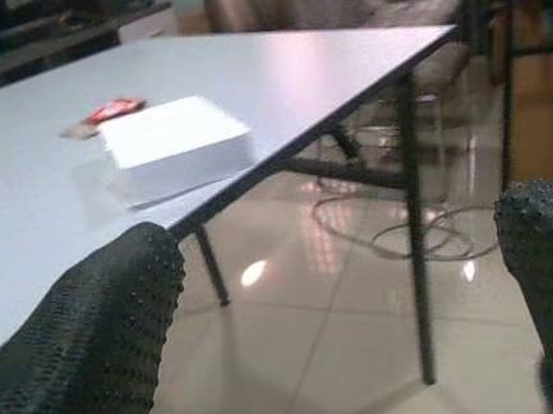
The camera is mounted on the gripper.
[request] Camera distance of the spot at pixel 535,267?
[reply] 3.4 in from the camera.
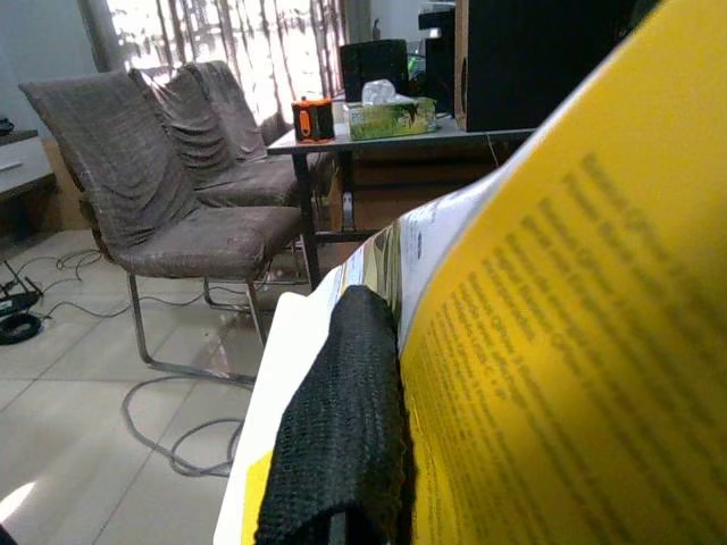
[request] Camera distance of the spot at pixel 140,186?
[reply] 52.1 in from the camera.
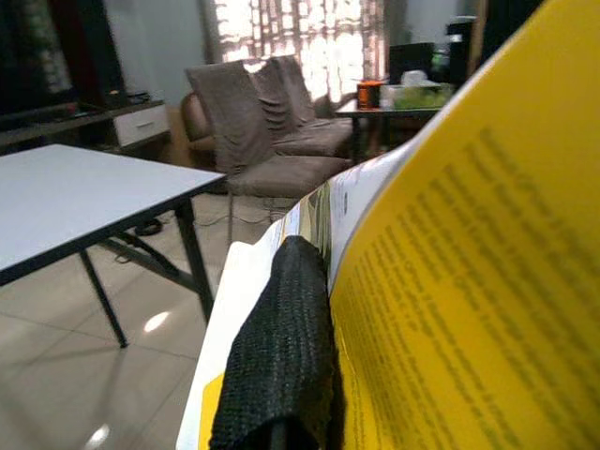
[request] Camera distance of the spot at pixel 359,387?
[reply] 2.7 in from the camera.
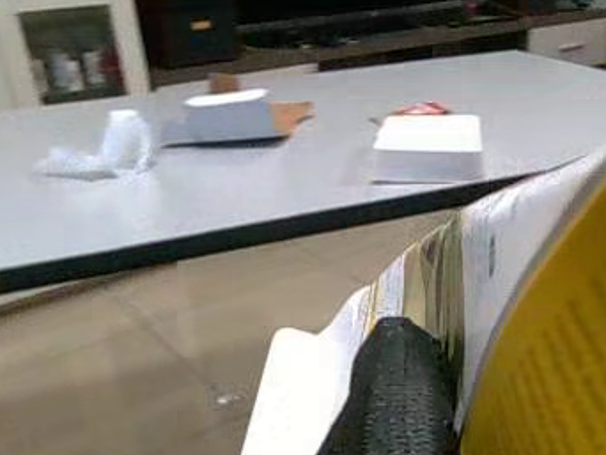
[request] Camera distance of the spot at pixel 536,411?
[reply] 2.5 in from the camera.
